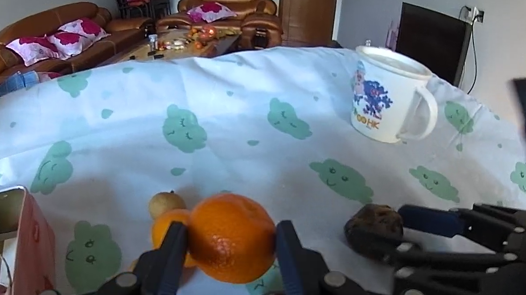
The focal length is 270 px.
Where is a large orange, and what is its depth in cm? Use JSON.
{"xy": [232, 238], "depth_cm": 11.1}
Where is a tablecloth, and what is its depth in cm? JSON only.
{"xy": [194, 131], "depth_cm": 29.2}
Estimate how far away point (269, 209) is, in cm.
20.7
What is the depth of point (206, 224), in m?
0.12
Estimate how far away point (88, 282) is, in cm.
14.9
